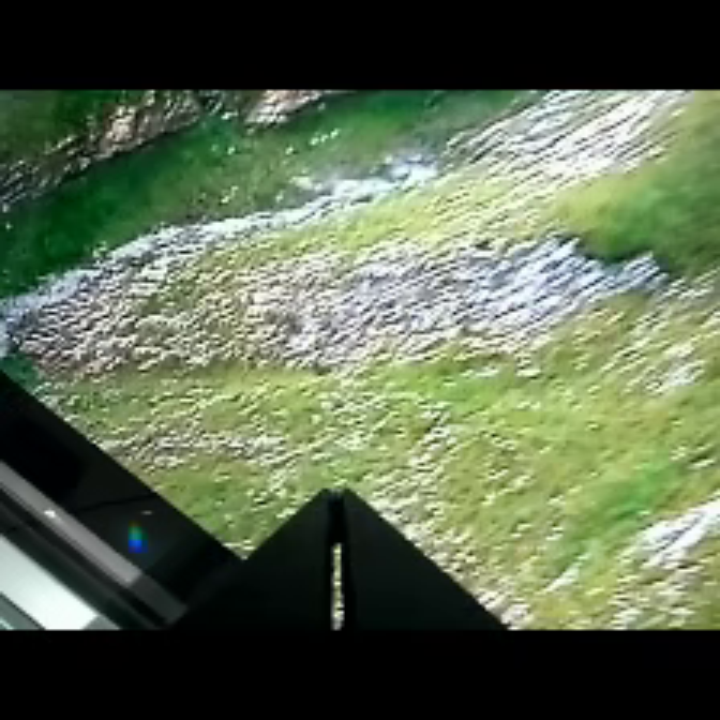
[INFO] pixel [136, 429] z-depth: 37.5 centimeters
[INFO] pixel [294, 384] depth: 36.0 centimeters
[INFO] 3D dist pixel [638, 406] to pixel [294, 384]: 15.9 centimeters
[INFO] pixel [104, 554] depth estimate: 38.3 centimeters
